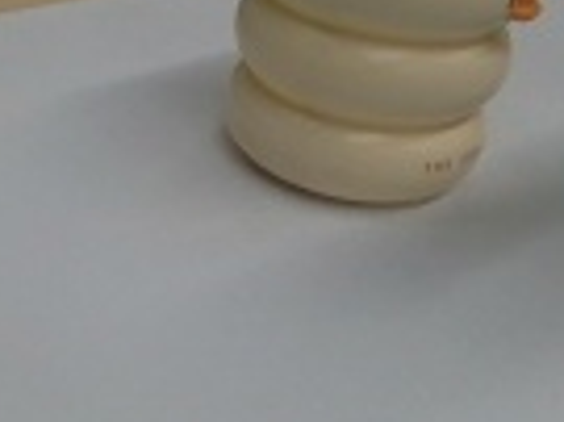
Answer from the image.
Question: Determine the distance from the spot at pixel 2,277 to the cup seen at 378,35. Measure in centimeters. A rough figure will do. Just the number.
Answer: 14

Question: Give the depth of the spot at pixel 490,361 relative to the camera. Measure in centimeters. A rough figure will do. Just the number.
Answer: 28

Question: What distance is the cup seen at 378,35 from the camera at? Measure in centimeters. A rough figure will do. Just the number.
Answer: 31

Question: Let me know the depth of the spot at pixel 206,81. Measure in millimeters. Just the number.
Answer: 416

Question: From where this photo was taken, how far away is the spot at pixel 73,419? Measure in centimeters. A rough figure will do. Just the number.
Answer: 23

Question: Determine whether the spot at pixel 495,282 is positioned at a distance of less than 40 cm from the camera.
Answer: yes

